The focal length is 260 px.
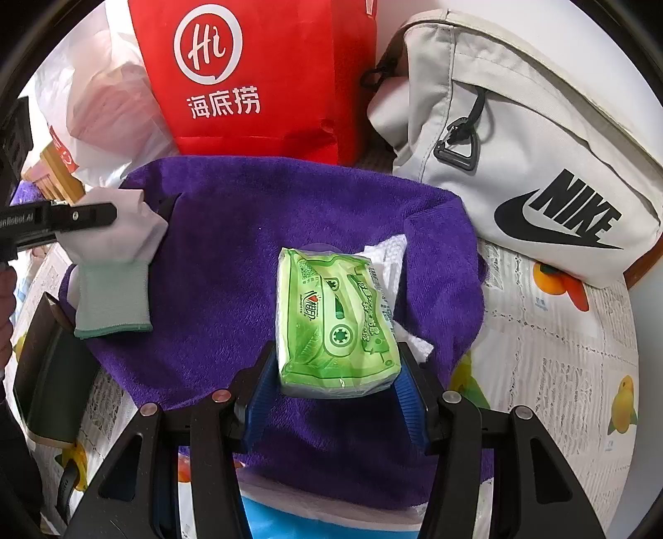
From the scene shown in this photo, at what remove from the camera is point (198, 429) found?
0.055 metres

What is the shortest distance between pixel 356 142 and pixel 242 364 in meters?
0.216

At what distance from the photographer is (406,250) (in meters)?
0.165

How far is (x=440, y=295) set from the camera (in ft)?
0.444

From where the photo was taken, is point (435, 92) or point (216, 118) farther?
point (216, 118)

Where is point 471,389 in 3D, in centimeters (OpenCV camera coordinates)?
(8.8, 7.0, 13.9)

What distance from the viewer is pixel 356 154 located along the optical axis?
0.234 meters

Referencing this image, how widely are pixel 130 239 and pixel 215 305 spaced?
96mm

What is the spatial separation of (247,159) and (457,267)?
0.199 metres

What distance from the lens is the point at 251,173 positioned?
0.212m

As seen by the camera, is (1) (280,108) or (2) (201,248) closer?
(1) (280,108)

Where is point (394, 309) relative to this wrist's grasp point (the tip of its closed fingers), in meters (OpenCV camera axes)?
(0.032, -0.021, 0.014)

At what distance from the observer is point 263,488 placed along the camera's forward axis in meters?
0.077

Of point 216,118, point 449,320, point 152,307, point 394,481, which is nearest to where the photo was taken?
point 394,481

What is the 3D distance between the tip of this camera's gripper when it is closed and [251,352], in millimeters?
57

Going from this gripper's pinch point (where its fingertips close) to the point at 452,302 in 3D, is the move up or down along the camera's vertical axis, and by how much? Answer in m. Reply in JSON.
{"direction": "up", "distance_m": 0.025}

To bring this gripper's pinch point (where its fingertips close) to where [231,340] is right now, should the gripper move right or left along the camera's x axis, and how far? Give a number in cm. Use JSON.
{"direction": "left", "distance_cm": 6.9}

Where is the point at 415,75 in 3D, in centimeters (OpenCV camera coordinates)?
(5.8, -15.2, 13.5)

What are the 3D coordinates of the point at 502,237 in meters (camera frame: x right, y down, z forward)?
(0.137, -0.037, 0.177)

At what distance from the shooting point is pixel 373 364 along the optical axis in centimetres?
9.8

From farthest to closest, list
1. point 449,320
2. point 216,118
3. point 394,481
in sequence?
1. point 216,118
2. point 449,320
3. point 394,481

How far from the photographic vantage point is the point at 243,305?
0.165 m

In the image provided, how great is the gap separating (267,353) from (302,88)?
183 mm

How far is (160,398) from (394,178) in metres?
0.230

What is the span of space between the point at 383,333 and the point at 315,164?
0.153 meters

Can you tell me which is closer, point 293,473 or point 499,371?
point 293,473

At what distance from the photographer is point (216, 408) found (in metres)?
0.066
